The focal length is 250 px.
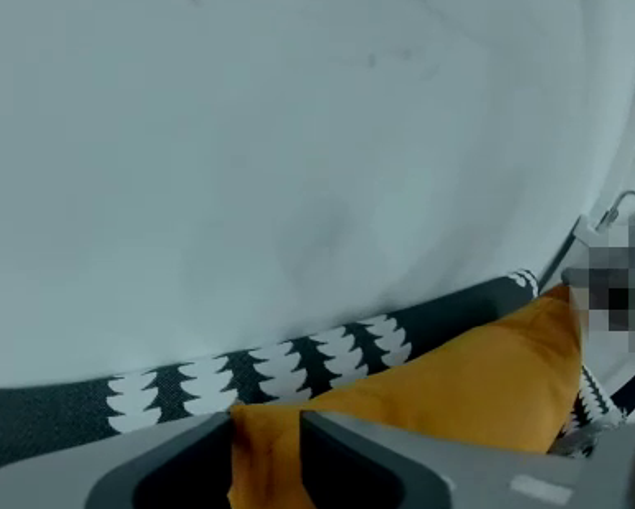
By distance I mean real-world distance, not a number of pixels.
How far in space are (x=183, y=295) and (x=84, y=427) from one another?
14.3cm

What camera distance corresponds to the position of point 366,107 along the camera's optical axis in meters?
0.157

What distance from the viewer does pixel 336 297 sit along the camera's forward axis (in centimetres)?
24.6

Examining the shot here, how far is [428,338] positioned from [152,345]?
11.89 inches

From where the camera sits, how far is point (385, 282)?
272mm

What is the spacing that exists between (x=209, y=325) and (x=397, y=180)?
195 mm

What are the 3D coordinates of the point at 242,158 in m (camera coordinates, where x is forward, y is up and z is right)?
(0.139, 0.056, -0.042)

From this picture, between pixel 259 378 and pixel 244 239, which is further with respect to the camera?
pixel 259 378

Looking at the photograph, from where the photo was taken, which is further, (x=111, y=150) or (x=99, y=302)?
(x=99, y=302)

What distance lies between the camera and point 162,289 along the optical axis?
5.99 inches

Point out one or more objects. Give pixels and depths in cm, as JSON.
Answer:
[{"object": "pale wall", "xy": [242, 94], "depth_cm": 12.1}]

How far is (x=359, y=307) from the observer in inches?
10.82

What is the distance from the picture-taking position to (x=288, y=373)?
206mm

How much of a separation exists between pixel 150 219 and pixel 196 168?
0.041 metres

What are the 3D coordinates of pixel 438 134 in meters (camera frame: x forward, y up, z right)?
(0.197, 0.100, 0.100)

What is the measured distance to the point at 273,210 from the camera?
0.166 meters

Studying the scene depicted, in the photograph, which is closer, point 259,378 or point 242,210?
point 242,210

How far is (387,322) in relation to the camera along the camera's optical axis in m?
0.285
